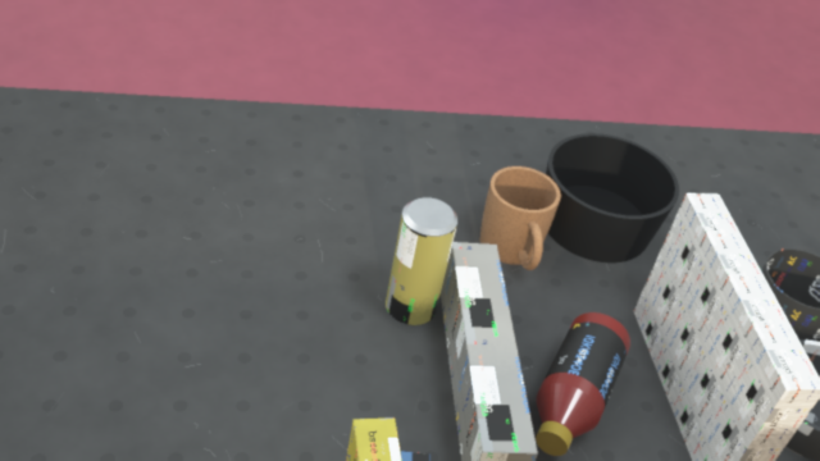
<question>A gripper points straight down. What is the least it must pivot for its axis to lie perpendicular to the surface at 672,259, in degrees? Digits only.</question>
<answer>90</answer>
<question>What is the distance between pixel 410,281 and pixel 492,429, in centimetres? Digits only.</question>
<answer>18.5</answer>
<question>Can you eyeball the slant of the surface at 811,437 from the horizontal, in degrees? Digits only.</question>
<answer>86</answer>
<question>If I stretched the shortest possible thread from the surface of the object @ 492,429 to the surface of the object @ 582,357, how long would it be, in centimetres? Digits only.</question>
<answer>1.6</answer>
